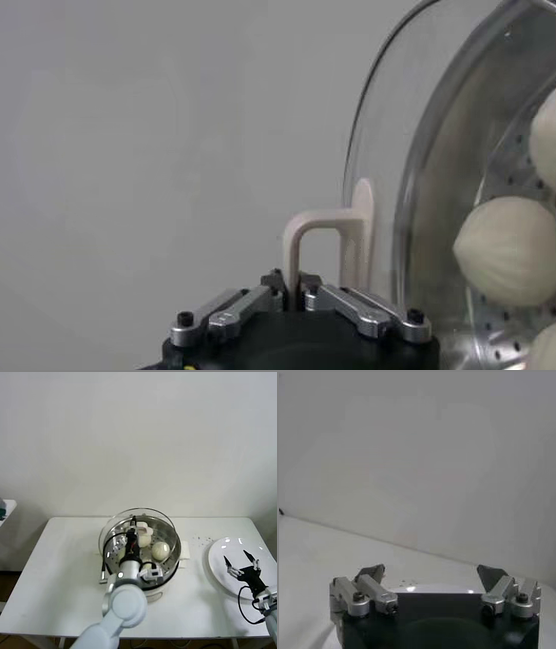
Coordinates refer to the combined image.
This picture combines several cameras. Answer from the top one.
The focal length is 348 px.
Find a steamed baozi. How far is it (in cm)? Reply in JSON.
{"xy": [511, 251], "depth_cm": 23.1}
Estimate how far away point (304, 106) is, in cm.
51.5
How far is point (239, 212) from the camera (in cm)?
52.8
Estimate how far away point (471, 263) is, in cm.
25.3
